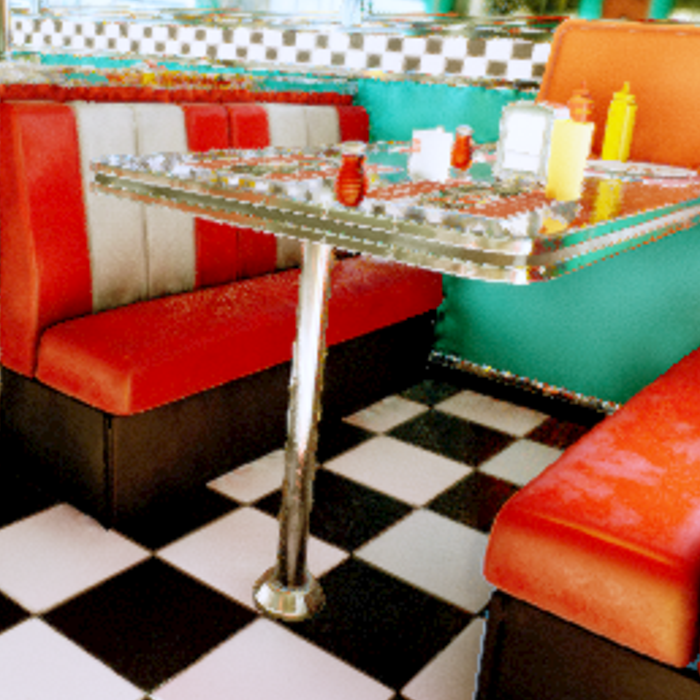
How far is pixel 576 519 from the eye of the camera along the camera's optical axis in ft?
4.84

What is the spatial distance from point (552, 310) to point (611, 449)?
4.57 feet

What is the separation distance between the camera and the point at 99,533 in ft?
6.92

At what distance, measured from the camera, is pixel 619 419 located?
1919 mm

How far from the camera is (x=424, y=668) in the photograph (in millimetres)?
1798

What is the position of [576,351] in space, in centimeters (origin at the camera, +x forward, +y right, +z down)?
(307, 76, -1)

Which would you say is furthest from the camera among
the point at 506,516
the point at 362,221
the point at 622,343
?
the point at 622,343

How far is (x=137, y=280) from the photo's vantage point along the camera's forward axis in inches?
94.6

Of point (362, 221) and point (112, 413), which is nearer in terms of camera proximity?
point (362, 221)

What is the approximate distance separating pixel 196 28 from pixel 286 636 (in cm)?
278

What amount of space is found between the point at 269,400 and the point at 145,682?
1.04 metres

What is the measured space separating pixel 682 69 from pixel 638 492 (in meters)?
1.57

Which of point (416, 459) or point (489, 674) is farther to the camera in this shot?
point (416, 459)

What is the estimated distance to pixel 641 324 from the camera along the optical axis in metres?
2.93

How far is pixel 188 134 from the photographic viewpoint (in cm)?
251

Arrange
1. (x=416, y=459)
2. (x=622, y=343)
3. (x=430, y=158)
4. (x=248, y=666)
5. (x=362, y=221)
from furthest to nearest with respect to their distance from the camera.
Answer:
(x=622, y=343) → (x=416, y=459) → (x=430, y=158) → (x=248, y=666) → (x=362, y=221)

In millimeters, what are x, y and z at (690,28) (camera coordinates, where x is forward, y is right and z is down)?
(2594, 988, -957)

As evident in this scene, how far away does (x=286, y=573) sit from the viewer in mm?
1905

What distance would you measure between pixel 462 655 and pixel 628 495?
1.74 ft

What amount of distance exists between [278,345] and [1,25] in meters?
1.12

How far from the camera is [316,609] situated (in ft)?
6.27

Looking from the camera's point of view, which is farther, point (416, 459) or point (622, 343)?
point (622, 343)

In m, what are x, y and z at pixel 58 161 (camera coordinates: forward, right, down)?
(2.14, -0.76, -0.49)
